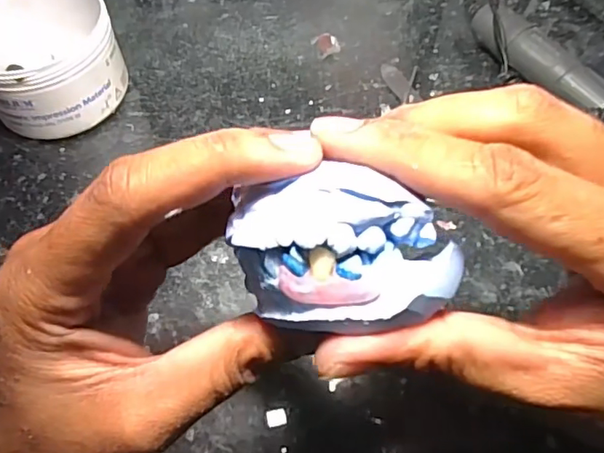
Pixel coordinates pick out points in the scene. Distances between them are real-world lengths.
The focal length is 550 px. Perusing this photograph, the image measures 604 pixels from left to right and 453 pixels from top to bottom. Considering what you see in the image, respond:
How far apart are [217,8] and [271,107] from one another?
0.120m

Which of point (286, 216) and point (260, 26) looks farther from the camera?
point (260, 26)

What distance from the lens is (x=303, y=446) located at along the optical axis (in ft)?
0.808

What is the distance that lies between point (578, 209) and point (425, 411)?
151 mm

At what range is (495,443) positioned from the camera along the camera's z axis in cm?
24.5

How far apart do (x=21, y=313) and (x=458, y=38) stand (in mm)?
344

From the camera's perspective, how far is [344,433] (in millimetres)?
249

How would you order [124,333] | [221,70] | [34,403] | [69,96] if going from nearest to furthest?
[34,403], [124,333], [69,96], [221,70]

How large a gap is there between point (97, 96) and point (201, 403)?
0.245 metres

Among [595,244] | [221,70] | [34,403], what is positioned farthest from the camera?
[221,70]

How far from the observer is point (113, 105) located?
13.84 inches

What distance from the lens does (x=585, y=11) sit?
391mm

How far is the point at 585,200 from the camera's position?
0.130 metres

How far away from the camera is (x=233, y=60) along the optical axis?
1.260ft

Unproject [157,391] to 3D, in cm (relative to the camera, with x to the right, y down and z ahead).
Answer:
(-4.1, 4.6, 15.5)

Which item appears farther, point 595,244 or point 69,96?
point 69,96

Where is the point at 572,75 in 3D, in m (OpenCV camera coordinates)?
(0.160, -0.091, 0.328)

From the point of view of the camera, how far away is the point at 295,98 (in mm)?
362

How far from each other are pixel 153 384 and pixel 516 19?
32.0cm

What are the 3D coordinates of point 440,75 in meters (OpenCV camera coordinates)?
(0.093, -0.102, 0.367)

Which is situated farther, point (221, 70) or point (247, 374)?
point (221, 70)

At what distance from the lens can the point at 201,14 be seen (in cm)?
41.5

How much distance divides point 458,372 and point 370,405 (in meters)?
0.117
